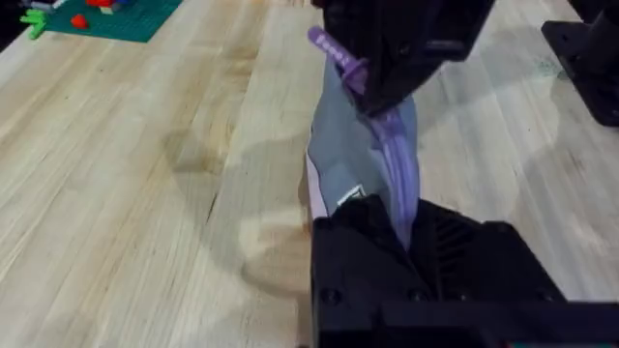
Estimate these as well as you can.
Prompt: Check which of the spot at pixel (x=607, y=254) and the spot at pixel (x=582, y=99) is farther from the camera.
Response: the spot at pixel (x=582, y=99)

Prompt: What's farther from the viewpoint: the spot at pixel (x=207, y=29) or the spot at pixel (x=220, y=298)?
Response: the spot at pixel (x=207, y=29)

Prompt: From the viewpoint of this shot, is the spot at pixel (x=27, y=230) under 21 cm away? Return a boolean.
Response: false

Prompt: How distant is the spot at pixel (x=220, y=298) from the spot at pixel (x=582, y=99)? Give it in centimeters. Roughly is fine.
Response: roughly 44 cm

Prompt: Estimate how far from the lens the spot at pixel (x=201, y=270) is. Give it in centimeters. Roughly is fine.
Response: roughly 27 cm

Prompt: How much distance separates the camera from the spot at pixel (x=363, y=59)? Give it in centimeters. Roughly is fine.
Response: roughly 18 cm

